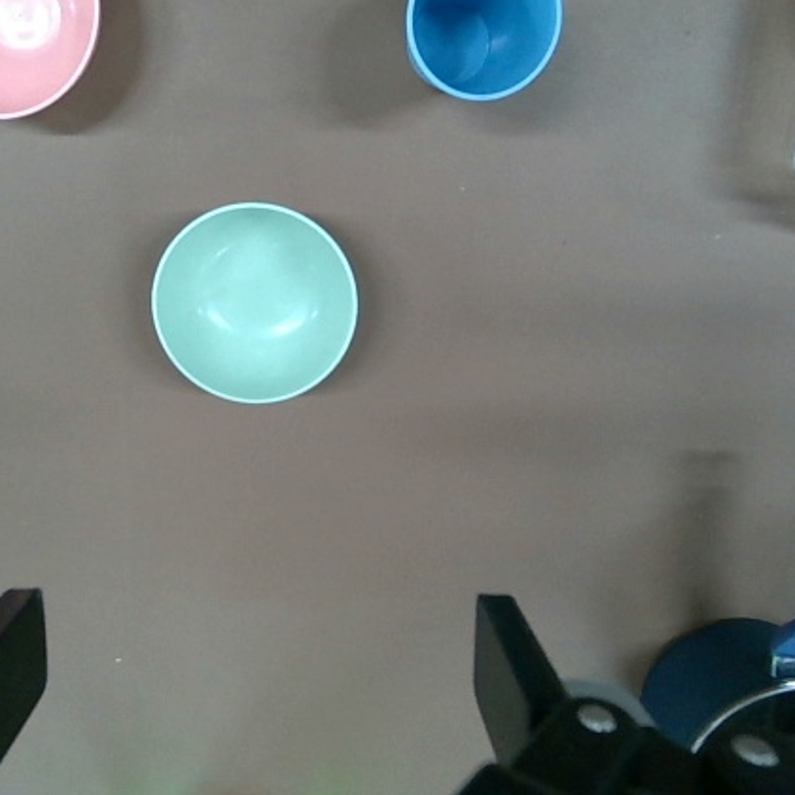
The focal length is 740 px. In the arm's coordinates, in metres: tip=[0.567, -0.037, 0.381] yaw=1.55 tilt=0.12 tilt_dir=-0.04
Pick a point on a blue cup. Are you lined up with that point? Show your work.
Blue cup: at (485, 4)
Where the gripper would land: (296, 304)
Gap right in the image ~ 0.124 m
Gap up in the image ~ 0.196 m
Image right, in the arm's axes = (cos(yaw), sin(yaw)) = (cos(1.55), sin(1.55)) = (0.021, 1.000)
Image up, in the arm's axes = (-sin(yaw), cos(yaw)) = (-1.000, 0.021)
Move = gap right * image right + gap up * image up = 0.124 * (0.021, 1.000) + 0.196 * (-1.000, 0.021) = (-0.193, 0.128) m
Goal = tip + move = (0.567, -0.037) + (-0.193, 0.128) = (0.374, 0.091) m
Distance to move = sqrt((-0.193)**2 + 0.128**2) = 0.232 m
Lined up (within 0.02 m)? 0.232 >= 0.02, so no
